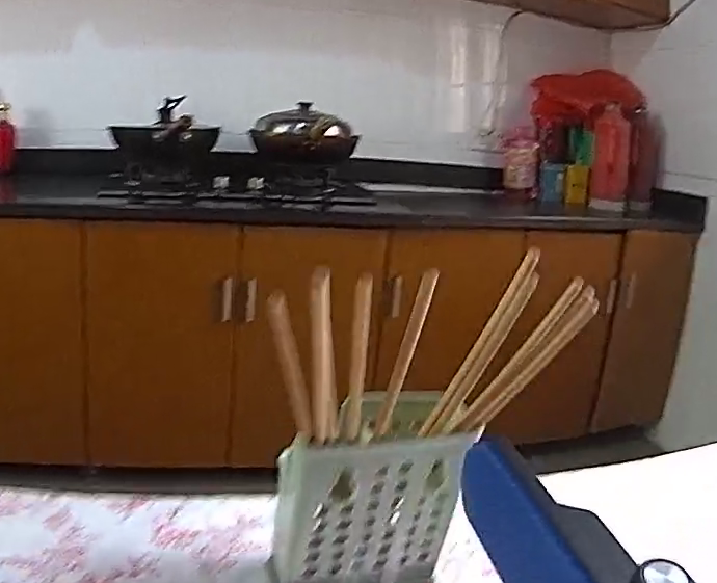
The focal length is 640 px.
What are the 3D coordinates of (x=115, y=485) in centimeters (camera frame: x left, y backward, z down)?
(61.9, -155.3, 52.4)

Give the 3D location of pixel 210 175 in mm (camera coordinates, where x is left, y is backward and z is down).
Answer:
(406, -1728, -324)

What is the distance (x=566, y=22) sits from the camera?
2.276 meters

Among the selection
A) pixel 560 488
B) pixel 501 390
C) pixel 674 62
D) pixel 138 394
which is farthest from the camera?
pixel 674 62

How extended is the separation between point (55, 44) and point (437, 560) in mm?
1899

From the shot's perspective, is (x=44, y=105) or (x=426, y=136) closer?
(x=44, y=105)

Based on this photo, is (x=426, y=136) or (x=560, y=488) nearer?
(x=560, y=488)

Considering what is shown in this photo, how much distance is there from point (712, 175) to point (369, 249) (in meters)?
1.270

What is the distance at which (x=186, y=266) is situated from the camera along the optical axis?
1.487 metres

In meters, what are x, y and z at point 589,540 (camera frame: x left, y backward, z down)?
(-0.037, -0.088, 0.037)

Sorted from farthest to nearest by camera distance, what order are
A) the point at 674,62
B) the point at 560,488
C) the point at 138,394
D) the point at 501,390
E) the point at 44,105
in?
the point at 674,62, the point at 44,105, the point at 138,394, the point at 560,488, the point at 501,390

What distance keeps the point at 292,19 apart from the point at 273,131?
0.525m

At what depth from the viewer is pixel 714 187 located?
6.306 ft

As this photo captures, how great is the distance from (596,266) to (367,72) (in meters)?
0.978

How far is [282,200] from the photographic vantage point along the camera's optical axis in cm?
161.0

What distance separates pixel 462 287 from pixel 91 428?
3.444ft

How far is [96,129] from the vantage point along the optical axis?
6.068ft

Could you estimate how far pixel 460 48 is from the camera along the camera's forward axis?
2168 millimetres

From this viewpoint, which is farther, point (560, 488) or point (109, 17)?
point (109, 17)

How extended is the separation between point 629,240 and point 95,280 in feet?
5.086

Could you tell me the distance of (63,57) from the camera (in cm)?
176.5

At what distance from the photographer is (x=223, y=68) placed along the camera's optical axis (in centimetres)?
193.2

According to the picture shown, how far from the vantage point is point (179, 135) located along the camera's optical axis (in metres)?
1.535
